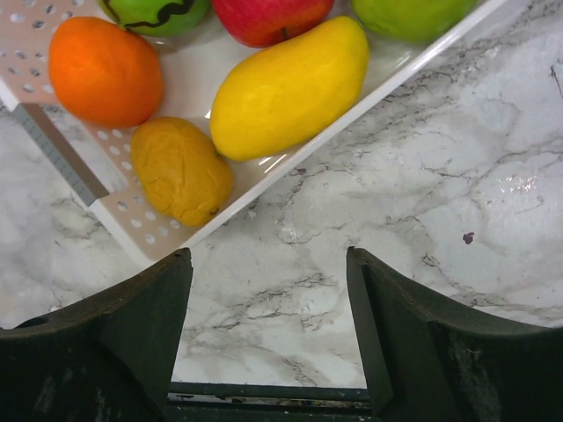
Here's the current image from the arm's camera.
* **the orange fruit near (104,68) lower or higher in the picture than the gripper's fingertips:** higher
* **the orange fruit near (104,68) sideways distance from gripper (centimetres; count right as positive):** -11
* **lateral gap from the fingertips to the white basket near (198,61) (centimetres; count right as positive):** -6
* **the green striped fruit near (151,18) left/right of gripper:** left
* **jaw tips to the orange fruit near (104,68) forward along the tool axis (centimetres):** 13
